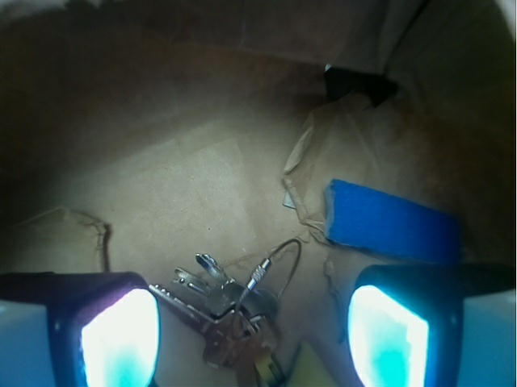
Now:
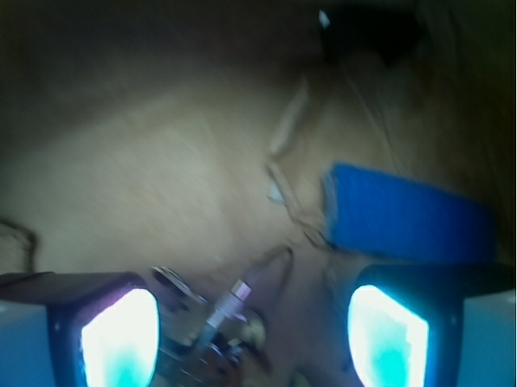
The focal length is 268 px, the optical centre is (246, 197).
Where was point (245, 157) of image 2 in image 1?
[266, 173]
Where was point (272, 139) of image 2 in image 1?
[287, 159]
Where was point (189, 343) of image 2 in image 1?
[221, 312]
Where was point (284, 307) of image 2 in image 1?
[293, 288]
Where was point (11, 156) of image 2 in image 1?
[90, 166]
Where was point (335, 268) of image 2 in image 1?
[333, 260]
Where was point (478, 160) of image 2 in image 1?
[447, 179]
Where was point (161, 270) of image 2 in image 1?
[202, 256]
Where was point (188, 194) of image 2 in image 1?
[222, 199]
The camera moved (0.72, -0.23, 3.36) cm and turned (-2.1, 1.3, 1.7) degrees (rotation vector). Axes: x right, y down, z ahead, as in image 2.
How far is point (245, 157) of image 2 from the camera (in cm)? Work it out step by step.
In image 1: (266, 173)
Lens distortion: small
Without the rotation = (266, 173) rotated by (2.1, -1.3, -1.7) degrees = (259, 163)
Parallax in x = 259 − 245 = 14 px
Pixels from centre = 259 − 246 = 13 px
Depth = (focal length × move right − pixels from centre × move ahead) ÷ parallax = (268 × 0.72 − 13 × 3.36) ÷ 14 = (192.96 − 43.68) ÷ 14 = 149.28 ÷ 14 = 10.7 cm
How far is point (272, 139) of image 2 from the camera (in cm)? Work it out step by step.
In image 1: (287, 159)
Lens distortion: small
Without the rotation = (287, 159) rotated by (2.1, -1.3, -1.7) degrees = (280, 148)
Parallax in y = 148 − 139 = 9 px, too small to triangulate
Depth by eye ≈ 11.1 cm
